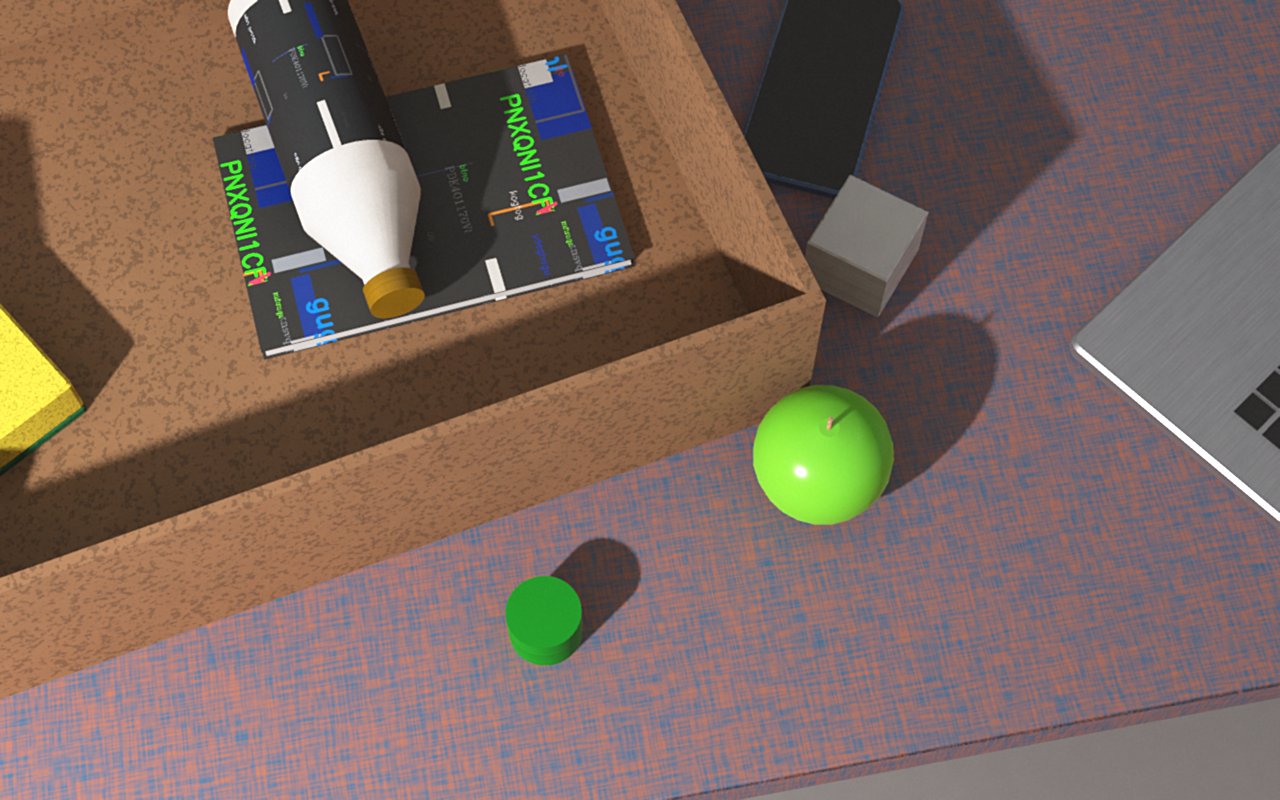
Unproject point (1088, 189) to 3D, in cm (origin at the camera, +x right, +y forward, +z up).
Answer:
(25.9, 107.7, 12.1)

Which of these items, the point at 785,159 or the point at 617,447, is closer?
the point at 617,447

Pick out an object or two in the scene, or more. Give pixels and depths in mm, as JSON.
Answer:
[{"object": "bottle", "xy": [335, 140], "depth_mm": 994}, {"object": "book", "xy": [475, 213], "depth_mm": 1054}]

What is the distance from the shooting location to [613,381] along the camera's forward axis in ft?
2.938

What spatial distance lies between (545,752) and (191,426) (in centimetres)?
26.4

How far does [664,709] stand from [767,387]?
17.4 cm

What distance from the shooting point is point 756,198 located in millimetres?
939

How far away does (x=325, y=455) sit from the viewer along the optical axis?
1000 mm

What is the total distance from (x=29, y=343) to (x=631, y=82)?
1.226 feet

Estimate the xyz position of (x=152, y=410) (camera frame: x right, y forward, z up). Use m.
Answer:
(-0.264, 1.011, -0.006)

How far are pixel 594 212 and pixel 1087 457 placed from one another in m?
0.304

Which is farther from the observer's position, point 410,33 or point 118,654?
point 410,33

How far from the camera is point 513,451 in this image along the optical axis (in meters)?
0.921

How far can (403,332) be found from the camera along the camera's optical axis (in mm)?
1032

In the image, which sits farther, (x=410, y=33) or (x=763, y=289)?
(x=410, y=33)

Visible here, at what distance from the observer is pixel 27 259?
105.2 cm

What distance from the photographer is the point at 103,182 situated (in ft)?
3.524

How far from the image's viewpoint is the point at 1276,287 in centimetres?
103.5
